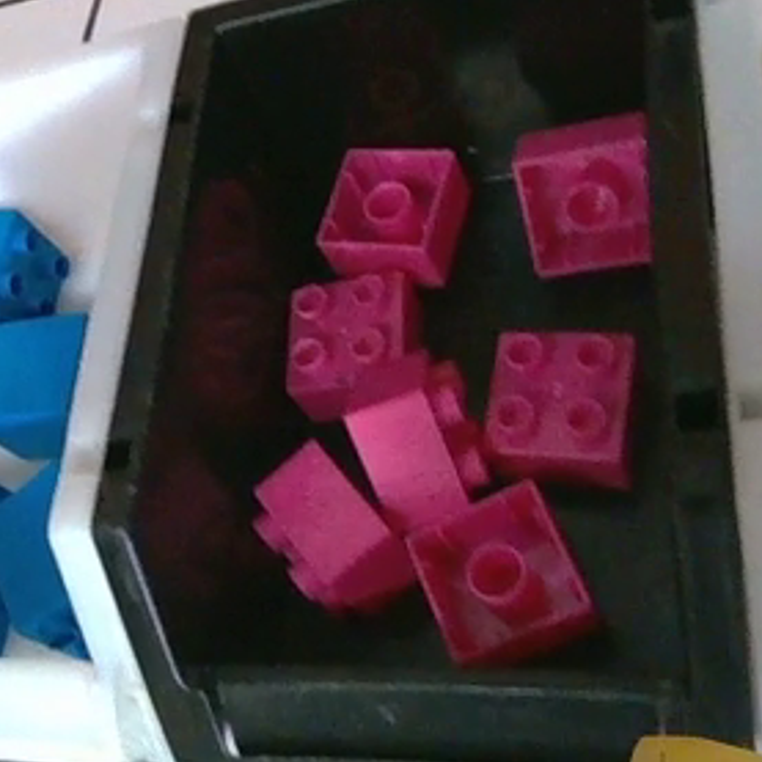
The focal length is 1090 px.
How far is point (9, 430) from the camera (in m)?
0.32
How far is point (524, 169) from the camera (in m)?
0.27
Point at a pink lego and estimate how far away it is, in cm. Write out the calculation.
Pixel: (499, 579)
Endpoints: (466, 510), (534, 654)
Span in pixels = √((534 − 466)² + (654 − 510)²) = 159 px
Real span ≈ 3.4 cm
Distance from the camera = focal length × real span ÷ span in pixels = 1090 × 3.4 ÷ 159 = 23.3 cm
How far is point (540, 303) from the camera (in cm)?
28.3
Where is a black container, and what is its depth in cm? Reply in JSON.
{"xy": [548, 23], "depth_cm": 25.3}
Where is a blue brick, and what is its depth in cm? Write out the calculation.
Pixel: (28, 358)
Endpoints: (8, 446), (33, 319)
Span in pixels = √((33 − 8)² + (446 − 319)²) = 129 px
Real span ≈ 3.8 cm
Distance from the camera = focal length × real span ÷ span in pixels = 1090 × 3.8 ÷ 129 = 32.1 cm
